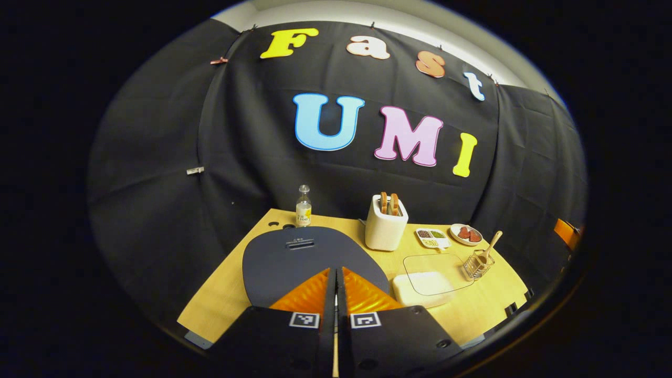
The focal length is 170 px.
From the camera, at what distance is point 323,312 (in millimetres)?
72

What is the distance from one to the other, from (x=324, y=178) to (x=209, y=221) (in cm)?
67.7

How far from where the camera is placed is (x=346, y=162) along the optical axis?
0.744 metres

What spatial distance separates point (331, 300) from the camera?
8.6cm

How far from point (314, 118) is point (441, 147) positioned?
0.655 metres

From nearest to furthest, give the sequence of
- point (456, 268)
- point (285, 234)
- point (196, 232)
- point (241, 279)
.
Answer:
point (285, 234) → point (241, 279) → point (456, 268) → point (196, 232)

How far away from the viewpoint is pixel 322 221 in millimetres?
731

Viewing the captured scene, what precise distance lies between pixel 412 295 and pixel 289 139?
31.60 inches

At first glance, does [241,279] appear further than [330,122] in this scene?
No

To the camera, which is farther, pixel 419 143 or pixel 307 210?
pixel 419 143

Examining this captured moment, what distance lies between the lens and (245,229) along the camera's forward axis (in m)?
0.811

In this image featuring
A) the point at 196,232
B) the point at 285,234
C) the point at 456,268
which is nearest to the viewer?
the point at 285,234

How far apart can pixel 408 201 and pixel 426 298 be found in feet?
1.898

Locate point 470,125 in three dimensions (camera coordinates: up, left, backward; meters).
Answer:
(0.439, -0.773, -0.649)

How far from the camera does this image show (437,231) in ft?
2.285

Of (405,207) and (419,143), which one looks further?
(405,207)

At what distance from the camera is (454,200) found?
81.3 cm

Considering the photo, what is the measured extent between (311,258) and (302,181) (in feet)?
1.799

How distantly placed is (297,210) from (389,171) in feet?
1.526

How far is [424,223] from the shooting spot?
854mm

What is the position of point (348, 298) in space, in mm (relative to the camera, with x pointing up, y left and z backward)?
(-78, -9, -89)

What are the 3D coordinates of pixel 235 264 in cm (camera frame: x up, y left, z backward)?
(-24.6, 29.8, -39.5)

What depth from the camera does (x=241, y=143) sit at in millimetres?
678
